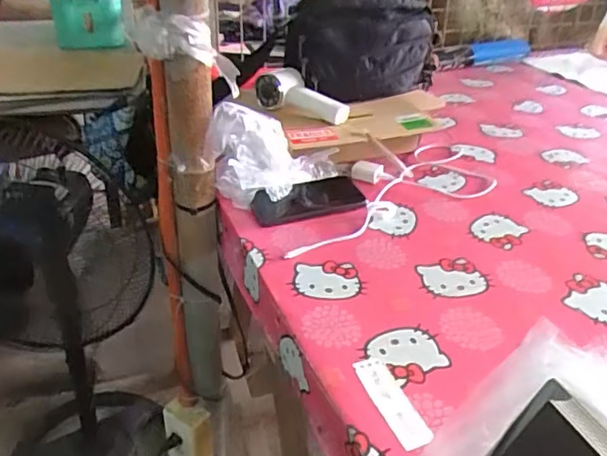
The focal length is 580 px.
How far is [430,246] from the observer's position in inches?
29.85

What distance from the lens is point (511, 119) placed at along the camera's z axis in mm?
1143

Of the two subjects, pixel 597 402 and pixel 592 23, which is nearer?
pixel 597 402

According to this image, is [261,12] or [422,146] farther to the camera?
[261,12]

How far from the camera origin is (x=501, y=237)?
78.2cm

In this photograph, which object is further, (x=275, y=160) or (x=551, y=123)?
(x=551, y=123)

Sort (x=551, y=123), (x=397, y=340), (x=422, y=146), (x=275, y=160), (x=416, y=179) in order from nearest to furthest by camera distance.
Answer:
(x=397, y=340) < (x=275, y=160) < (x=416, y=179) < (x=422, y=146) < (x=551, y=123)

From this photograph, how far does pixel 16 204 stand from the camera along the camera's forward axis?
1.042 meters

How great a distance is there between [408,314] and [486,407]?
270mm

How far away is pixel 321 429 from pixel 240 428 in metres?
0.764

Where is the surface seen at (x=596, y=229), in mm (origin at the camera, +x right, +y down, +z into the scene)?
(414, 2, 813)

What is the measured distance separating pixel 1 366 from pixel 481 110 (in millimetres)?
1418

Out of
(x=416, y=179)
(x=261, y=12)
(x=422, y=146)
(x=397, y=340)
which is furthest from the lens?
(x=261, y=12)

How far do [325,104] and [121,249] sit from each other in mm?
639

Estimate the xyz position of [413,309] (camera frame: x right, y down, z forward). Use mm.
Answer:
(125, 92, 654)

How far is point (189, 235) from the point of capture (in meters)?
0.863

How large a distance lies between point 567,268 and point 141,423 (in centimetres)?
116.8

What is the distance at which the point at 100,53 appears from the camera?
1746mm

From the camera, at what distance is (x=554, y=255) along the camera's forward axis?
29.42 inches

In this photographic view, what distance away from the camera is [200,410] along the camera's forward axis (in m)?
0.997

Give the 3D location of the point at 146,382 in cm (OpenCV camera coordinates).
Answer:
(-44.5, 43.7, 162.8)

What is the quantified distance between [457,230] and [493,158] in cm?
26.3

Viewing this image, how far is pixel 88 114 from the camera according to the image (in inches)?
54.33
